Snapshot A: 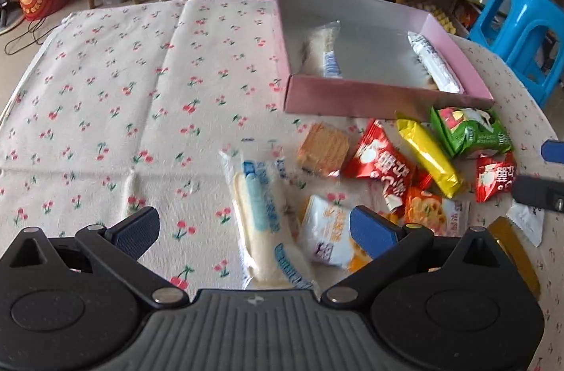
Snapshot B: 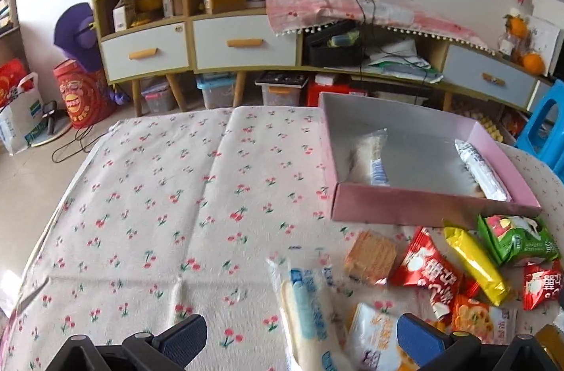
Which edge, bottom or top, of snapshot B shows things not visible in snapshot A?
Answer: top
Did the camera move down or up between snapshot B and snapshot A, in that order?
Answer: down
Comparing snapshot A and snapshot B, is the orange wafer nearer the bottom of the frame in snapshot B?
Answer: yes
